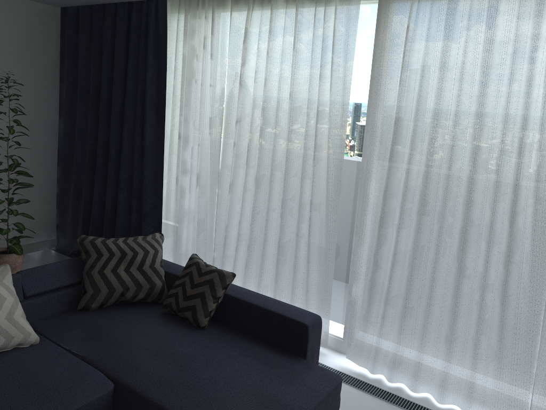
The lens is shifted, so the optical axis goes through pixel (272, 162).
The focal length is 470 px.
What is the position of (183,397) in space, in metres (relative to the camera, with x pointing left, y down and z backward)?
(0.43, 1.12, -2.25)

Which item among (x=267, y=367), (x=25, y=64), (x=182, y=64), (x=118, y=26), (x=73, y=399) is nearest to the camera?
(x=73, y=399)

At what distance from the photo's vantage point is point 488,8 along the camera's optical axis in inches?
103

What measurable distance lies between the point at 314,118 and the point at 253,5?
3.29 ft

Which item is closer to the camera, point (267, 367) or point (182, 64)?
point (267, 367)

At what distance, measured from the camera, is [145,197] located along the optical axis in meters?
4.27

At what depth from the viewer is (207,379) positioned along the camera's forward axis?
239cm

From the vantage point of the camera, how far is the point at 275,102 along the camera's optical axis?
3.57 meters

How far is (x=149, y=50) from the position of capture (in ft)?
13.6

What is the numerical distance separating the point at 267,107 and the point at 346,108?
2.11 feet

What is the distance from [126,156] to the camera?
173 inches

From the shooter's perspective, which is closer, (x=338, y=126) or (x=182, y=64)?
(x=338, y=126)

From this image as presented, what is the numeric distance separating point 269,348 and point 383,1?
230cm

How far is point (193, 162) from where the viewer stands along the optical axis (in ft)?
13.2

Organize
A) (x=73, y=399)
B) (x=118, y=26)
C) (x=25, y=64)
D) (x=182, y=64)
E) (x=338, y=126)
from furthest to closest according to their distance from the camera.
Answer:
(x=25, y=64) → (x=118, y=26) → (x=182, y=64) → (x=338, y=126) → (x=73, y=399)

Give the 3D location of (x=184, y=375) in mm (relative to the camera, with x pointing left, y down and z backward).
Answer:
(454, 1086, -2408)

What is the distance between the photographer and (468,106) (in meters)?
2.76

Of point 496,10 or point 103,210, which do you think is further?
point 103,210

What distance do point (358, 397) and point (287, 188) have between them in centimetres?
144

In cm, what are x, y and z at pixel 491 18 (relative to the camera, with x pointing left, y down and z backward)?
(-121, -80, -260)

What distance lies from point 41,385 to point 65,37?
370 cm

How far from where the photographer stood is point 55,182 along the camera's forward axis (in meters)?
5.08

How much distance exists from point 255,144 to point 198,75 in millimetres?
805
